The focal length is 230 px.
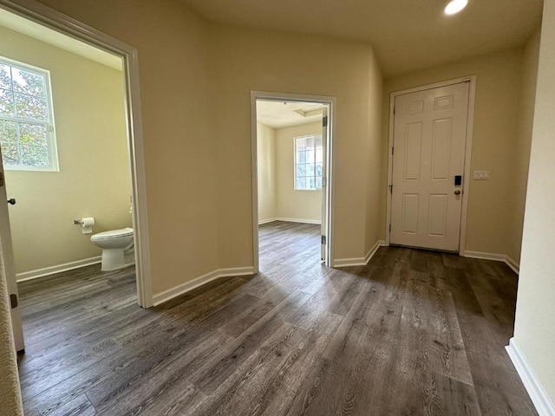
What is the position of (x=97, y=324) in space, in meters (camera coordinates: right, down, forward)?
(-1.29, 0.83, 1.68)

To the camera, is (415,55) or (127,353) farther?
(415,55)

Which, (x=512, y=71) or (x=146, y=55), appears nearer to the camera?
(x=146, y=55)

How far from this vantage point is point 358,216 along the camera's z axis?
2783 mm

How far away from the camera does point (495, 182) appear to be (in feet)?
9.60

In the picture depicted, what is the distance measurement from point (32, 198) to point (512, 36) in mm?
5345

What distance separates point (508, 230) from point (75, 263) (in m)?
5.23

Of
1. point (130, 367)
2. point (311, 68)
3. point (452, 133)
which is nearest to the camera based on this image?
point (130, 367)

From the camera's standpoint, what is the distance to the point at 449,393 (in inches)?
43.8

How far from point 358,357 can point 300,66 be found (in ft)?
8.61

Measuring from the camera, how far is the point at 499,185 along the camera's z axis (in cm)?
291

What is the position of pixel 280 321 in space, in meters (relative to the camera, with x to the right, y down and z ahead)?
(0.02, 0.82, 1.71)

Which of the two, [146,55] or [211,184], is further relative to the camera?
[211,184]

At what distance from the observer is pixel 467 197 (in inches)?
121

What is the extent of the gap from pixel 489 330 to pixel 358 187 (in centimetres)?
165

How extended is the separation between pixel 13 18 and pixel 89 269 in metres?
2.52

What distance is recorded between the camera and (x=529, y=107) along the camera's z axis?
8.10ft

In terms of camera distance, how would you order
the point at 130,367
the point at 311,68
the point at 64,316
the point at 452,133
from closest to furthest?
the point at 130,367 → the point at 64,316 → the point at 311,68 → the point at 452,133

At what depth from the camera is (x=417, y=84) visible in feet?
10.7

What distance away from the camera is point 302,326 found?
1.64m

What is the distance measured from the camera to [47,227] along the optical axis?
2.57m

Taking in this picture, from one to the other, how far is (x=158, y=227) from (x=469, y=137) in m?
3.76

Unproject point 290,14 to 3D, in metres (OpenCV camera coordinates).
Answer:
(0.12, -1.78, 2.16)
